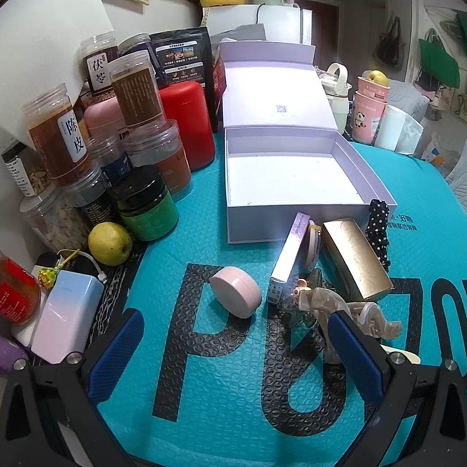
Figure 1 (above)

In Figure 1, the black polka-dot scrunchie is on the right.
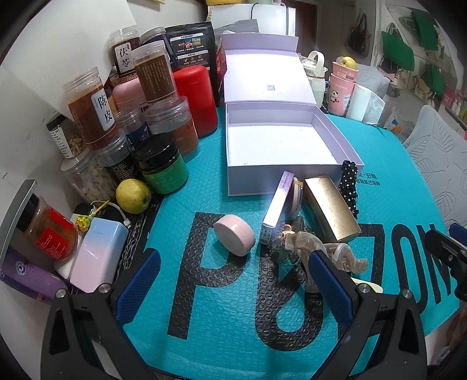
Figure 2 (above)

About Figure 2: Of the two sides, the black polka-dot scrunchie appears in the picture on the right.
